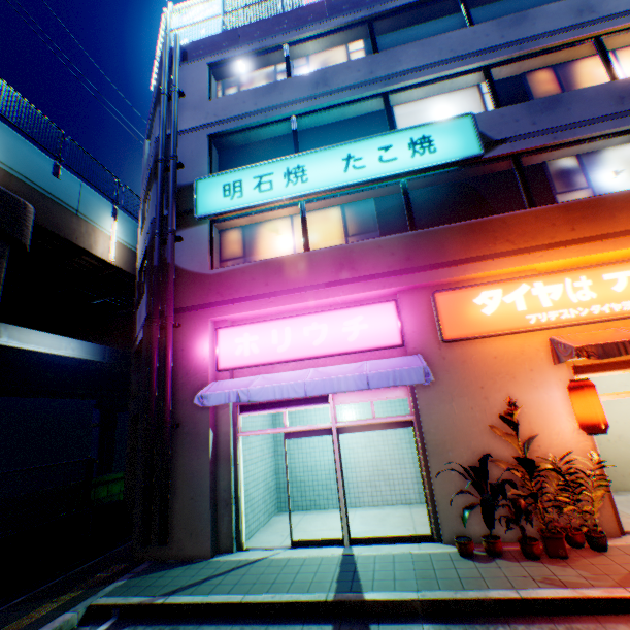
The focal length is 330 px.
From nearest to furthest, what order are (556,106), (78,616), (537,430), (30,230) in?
(78,616)
(537,430)
(556,106)
(30,230)

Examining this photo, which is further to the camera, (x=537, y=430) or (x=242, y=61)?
(x=242, y=61)

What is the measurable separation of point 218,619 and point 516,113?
12.3 meters

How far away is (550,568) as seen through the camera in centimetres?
510

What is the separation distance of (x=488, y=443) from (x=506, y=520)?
1.53 metres

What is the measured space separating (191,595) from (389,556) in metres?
3.55

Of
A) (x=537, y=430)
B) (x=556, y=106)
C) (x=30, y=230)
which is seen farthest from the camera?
(x=30, y=230)

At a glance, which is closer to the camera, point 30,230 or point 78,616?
point 78,616

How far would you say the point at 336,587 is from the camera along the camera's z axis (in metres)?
5.27

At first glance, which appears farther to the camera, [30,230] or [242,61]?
[242,61]

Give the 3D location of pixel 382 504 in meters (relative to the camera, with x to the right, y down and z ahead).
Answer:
(1.96, 5.56, 9.56)

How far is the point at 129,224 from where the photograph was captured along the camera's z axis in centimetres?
1454

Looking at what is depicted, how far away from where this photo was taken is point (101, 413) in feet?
156

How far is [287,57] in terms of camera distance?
424 inches

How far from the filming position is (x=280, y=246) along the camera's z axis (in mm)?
9473

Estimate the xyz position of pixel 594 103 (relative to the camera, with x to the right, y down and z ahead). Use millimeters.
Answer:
(6794, -5130, 8013)

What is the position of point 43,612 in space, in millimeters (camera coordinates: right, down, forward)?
(-4514, 4967, 5482)

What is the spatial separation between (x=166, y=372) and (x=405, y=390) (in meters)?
5.71

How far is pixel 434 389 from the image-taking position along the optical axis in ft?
23.8

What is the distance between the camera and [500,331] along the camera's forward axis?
23.4 ft

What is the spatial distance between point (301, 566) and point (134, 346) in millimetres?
8716

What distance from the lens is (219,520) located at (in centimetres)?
746

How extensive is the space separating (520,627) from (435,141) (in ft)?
31.3
